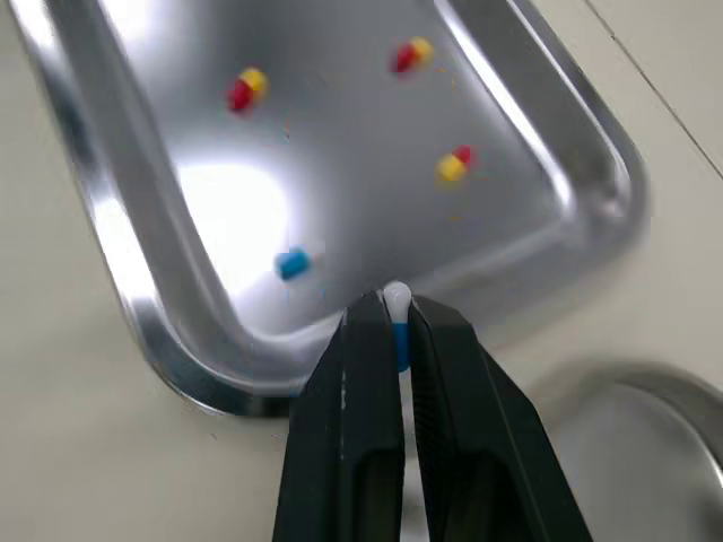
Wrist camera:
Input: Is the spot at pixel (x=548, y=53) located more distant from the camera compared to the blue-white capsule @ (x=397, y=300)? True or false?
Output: true
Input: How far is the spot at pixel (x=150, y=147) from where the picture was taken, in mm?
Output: about 183 millimeters
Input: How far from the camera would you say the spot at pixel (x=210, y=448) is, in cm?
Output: about 15.2 centimeters
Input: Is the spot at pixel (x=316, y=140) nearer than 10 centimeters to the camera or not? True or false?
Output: false
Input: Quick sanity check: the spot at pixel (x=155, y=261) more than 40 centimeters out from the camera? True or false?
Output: false
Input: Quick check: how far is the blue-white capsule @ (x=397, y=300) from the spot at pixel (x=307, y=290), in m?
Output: about 0.082 meters
